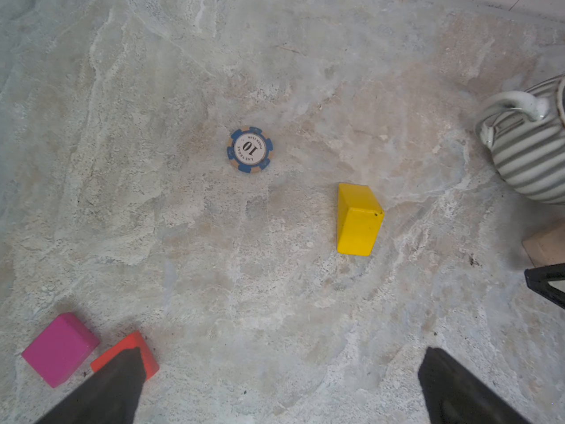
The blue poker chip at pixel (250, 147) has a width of 41 mm.
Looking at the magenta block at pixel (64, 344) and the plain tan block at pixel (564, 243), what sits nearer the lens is the magenta block.
